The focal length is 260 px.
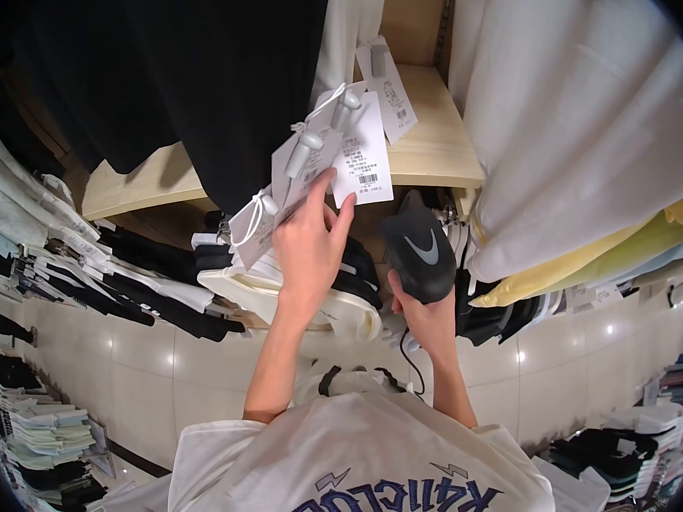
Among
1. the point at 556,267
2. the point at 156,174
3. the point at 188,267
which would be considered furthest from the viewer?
the point at 188,267

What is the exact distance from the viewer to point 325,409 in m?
0.342

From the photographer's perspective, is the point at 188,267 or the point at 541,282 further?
the point at 188,267

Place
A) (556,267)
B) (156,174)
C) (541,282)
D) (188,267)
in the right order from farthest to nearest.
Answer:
(188,267)
(156,174)
(541,282)
(556,267)

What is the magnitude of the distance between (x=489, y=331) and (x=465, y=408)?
557 mm

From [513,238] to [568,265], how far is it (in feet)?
0.204

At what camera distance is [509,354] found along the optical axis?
4.398ft

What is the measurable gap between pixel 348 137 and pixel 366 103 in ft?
0.156

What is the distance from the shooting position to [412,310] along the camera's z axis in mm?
291

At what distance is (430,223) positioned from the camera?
0.273 metres

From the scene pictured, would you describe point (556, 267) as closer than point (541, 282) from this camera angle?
Yes

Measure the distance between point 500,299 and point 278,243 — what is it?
0.910 ft

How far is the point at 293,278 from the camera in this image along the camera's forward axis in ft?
0.975

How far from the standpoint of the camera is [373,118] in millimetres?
262

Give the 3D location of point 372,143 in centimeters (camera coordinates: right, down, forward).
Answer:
(3.6, -13.0, 28.3)

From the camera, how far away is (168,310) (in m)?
0.684

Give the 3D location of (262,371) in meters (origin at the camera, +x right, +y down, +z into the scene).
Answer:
(-0.113, 0.164, 0.335)

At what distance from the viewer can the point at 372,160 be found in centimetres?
29.6

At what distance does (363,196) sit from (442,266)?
132 mm

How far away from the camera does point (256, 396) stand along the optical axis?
0.337 metres

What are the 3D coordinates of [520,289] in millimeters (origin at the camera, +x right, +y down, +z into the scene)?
(191, 34, 231)

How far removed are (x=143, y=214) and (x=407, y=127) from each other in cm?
130.2
